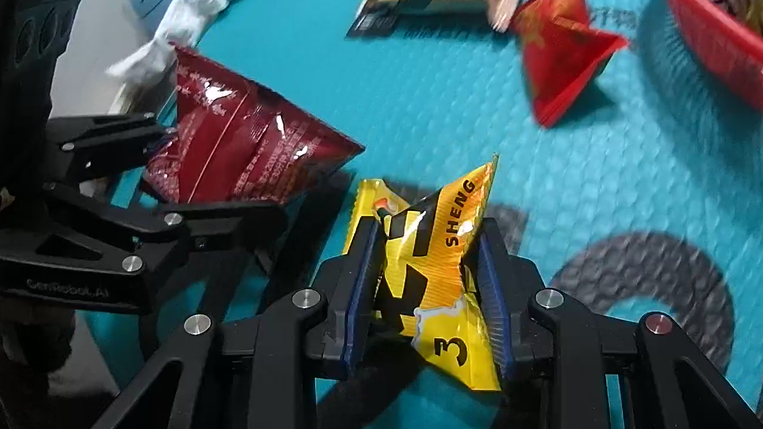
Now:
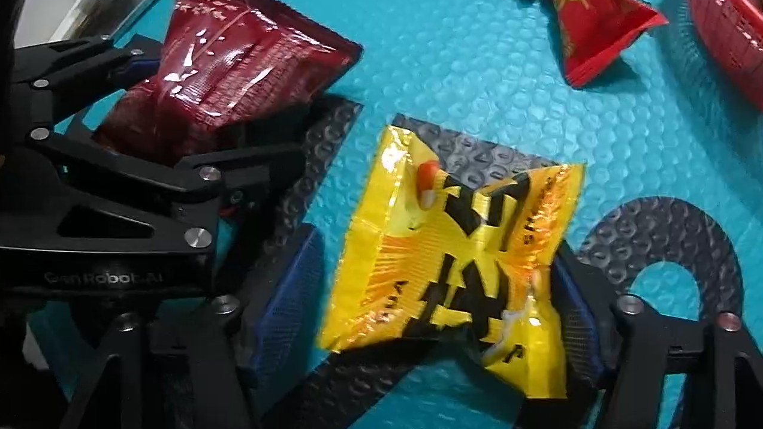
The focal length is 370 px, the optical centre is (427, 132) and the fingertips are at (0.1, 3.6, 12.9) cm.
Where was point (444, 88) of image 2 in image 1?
[421, 149]
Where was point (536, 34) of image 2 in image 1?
[506, 78]
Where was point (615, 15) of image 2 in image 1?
[574, 48]
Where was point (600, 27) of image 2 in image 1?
[560, 63]
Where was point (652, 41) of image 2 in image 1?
[632, 57]
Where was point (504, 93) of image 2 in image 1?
[475, 146]
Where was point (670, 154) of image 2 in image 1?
[648, 183]
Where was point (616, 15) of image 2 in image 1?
[575, 47]
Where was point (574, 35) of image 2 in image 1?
[536, 76]
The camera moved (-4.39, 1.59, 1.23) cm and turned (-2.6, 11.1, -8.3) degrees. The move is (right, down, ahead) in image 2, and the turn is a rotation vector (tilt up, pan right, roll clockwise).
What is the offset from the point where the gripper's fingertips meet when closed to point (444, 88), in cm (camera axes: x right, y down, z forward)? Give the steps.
Same point in image 1: (421, 149)
Lens distortion: small
Without the rotation = (421, 149) rotated by (2.6, -11.1, 8.3) degrees = (347, 126)
Shift in x = 347 - 444 = -97 px
Pixels from centre = 347 - 427 = -80 px
Depth = (focal length * move right - pixels from centre * move ahead) / shift = (370 * (-4.39) - (-80) * 1.23) / (-97) = (-1624.3 - (-98.4)) / (-97) = -1525.9 / (-97) = 15.7 cm
Right of the camera = (x - centre x) * depth / focal length = (444 - 427) * 15.7 / 370 = 0.7 cm
Down from the camera = (y - centre y) * depth / focal length = (88 - 132) * 15.7 / 370 = -1.9 cm
Offset = (right, down, depth) - fingertips = (0.7, -1.9, 15.7) - (0.1, 3.6, 12.9) = (0.6, -5.5, 2.8) cm
Between the fingers? no
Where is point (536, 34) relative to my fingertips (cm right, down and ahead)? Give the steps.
Same point in image 1: (506, 78)
Lens distortion: small
Without the rotation = (506, 78) rotated by (2.6, -11.1, 8.3) degrees = (442, 69)
Shift in x = 442 - 536 = -94 px
Pixels from centre = 442 - 427 = 15 px
Depth = (focal length * move right - pixels from centre * move ahead) / shift = (370 * (-4.39) - 15 * 1.23) / (-94) = (-1624.3 - 18.45) / (-94) = -1642.75 / (-94) = 17.5 cm
Right of the camera: about 5.4 cm
Down from the camera: about -4.9 cm
Offset = (right, down, depth) - fingertips = (5.4, -4.9, 17.5) - (0.1, 3.6, 12.9) = (5.3, -8.5, 4.6) cm
Between the fingers? no
